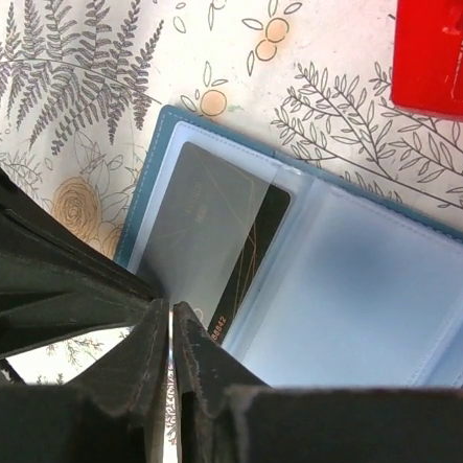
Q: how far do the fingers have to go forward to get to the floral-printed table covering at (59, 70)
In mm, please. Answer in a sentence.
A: Counting only the direction the gripper points, the floral-printed table covering at (59, 70) is ahead of the jaw tips by 155 millimetres.
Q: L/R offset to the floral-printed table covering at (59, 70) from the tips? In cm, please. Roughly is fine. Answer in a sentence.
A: The arm's lateral step to align the jaws with the floral-printed table covering at (59, 70) is 6 centimetres left.
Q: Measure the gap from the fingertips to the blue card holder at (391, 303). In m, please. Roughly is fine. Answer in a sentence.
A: The blue card holder at (391, 303) is located 0.07 metres from the end effector's fingertips.
